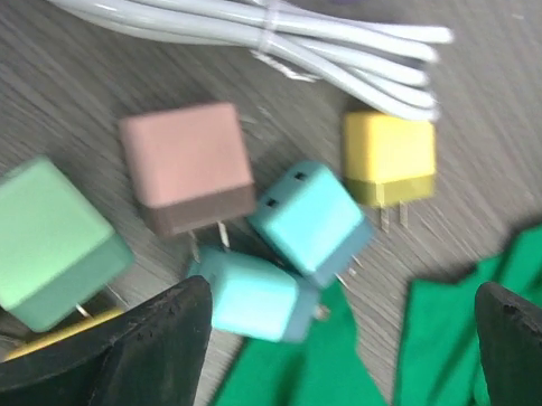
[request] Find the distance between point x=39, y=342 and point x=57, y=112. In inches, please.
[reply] ~3.2 inches
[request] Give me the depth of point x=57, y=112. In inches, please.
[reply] ~7.3 inches
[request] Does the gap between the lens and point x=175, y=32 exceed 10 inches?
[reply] no
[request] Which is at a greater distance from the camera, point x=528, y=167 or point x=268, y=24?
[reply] point x=528, y=167
